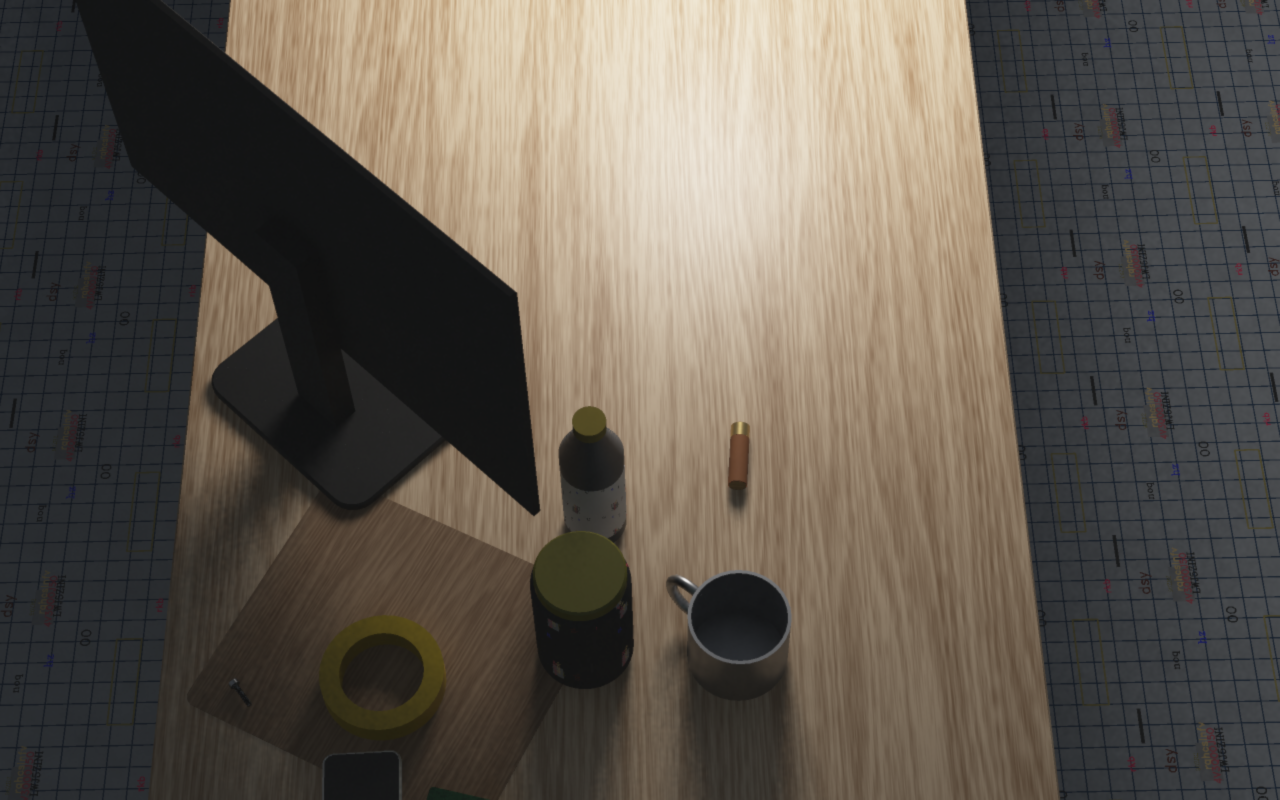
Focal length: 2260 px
depth to the mug at (735,632): 7 feet
depth to the monitor at (322,273): 6 feet
depth to the battery at (739,455): 7 feet
depth to pixel (699,589): 7 feet
depth to pixel (288,758): 7 feet
depth to pixel (1211,101): 11 feet
depth of pixel (457,247): 6 feet
